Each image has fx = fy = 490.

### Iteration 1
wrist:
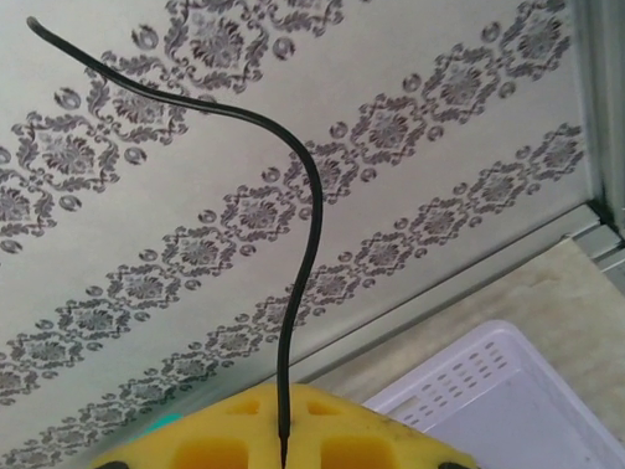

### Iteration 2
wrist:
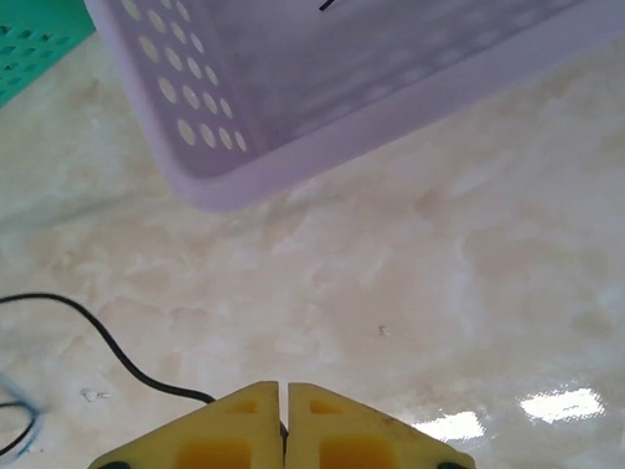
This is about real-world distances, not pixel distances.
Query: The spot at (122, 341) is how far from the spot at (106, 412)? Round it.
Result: 4 cm
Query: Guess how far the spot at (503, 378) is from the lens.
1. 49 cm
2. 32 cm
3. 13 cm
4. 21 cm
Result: 4.
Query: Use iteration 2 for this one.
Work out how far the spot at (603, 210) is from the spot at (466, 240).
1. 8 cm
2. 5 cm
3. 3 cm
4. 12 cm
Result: 2.
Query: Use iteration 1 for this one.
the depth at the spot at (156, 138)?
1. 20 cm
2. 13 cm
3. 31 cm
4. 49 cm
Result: 3.
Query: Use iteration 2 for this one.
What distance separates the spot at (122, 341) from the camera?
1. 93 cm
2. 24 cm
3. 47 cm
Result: 2.
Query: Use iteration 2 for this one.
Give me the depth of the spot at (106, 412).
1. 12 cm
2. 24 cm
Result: 2.
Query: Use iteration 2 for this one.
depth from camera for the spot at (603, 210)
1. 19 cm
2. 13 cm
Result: 1.
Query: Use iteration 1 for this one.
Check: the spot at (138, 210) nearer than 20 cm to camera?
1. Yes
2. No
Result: 2.
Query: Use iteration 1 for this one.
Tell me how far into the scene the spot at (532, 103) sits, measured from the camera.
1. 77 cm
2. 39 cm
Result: 2.
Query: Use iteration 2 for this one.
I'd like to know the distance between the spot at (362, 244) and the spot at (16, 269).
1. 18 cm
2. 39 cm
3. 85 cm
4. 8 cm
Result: 1.
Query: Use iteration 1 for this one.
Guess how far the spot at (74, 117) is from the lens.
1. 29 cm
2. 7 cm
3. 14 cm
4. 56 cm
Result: 1.
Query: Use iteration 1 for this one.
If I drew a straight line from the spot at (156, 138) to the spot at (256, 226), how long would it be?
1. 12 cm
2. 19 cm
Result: 1.
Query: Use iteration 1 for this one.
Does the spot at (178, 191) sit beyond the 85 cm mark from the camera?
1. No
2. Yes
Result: 1.
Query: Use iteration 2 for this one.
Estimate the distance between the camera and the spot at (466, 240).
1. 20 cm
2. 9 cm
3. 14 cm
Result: 1.
